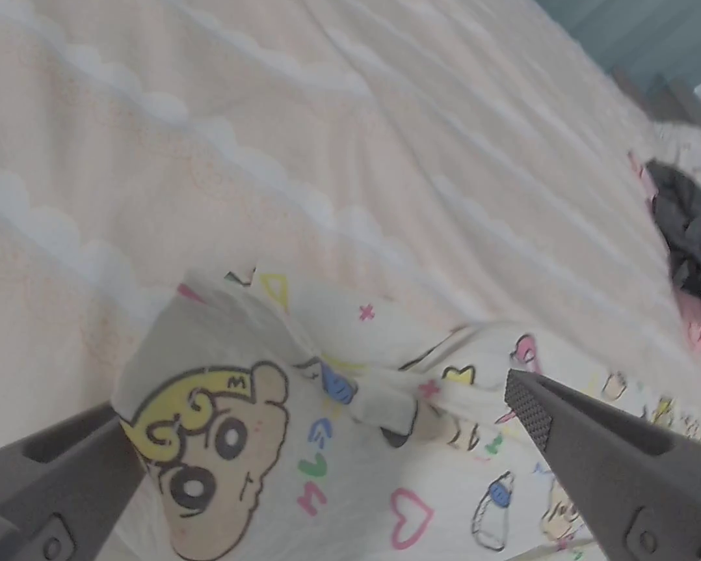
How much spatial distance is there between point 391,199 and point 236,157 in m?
0.082

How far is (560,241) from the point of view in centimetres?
26.9

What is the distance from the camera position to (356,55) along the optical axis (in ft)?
0.675

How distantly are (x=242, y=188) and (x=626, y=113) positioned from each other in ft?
3.571

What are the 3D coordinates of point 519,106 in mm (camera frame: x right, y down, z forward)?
(189, -184, 314)

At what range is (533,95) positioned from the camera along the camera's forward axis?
1.155 ft

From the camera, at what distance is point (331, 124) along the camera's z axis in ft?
0.558

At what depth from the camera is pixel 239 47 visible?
159 millimetres

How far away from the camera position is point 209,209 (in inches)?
5.22

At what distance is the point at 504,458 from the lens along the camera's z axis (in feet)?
0.471

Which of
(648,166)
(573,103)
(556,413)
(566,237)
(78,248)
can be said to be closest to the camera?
(556,413)

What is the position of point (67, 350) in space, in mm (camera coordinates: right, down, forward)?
(-96, 28, 96)

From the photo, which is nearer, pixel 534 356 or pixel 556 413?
pixel 556 413

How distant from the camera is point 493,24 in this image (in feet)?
1.297

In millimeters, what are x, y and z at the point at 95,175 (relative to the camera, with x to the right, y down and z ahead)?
(-104, -38, 111)

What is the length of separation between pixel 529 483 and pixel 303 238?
0.546 ft

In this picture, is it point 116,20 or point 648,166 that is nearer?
point 116,20

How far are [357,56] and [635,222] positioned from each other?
48.4 centimetres

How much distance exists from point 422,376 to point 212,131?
0.144 m

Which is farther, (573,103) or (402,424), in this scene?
(573,103)

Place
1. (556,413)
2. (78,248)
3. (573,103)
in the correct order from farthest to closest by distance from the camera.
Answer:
(573,103)
(78,248)
(556,413)

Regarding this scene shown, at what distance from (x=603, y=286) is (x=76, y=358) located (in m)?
0.394

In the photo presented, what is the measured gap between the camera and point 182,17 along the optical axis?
0.146m
